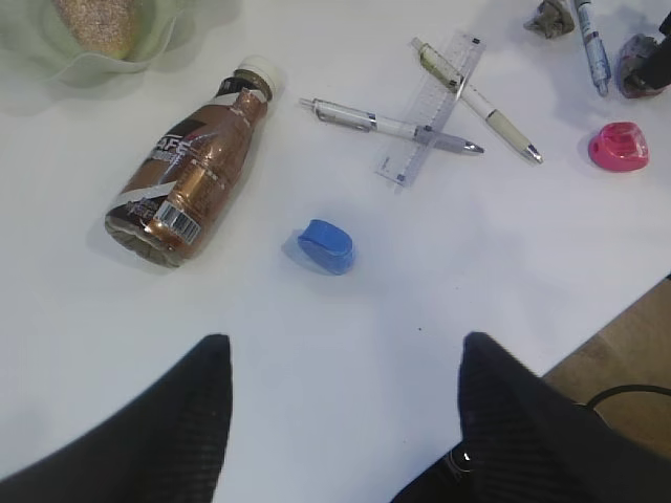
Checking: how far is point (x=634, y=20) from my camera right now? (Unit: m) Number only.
0.471
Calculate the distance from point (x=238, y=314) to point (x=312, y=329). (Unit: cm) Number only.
5.1
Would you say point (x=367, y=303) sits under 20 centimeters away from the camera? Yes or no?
No
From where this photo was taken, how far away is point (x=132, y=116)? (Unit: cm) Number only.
40.0
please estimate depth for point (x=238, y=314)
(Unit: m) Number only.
0.347
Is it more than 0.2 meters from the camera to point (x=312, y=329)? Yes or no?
Yes
